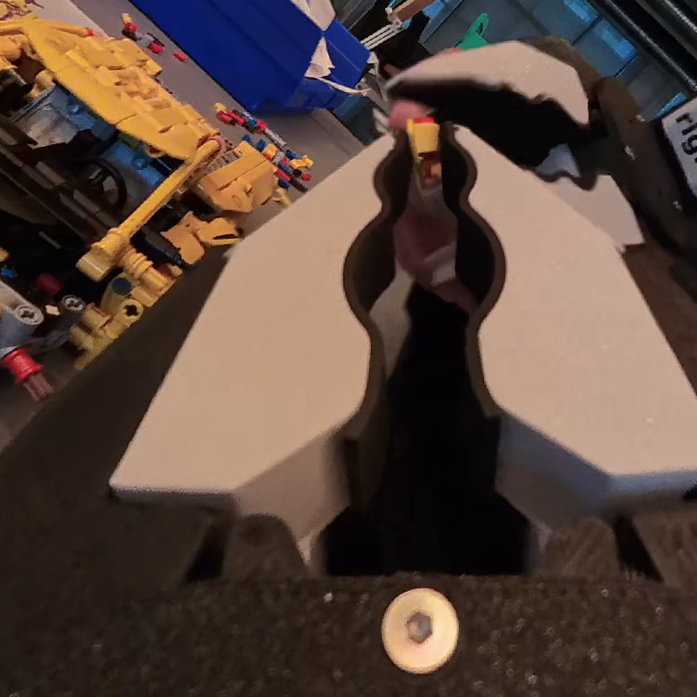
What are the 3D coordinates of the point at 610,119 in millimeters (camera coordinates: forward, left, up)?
(209, -98, 86)

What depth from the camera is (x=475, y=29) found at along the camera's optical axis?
1430 mm

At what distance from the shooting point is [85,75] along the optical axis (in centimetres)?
21.1

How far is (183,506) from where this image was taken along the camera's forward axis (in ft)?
0.235

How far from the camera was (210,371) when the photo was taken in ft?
0.270

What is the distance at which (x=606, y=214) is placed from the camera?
188mm

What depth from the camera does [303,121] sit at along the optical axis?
66.0 cm

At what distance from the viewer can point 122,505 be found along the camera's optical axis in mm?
72

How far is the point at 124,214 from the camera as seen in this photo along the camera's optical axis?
22.1 cm

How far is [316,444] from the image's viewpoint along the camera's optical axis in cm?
7.4
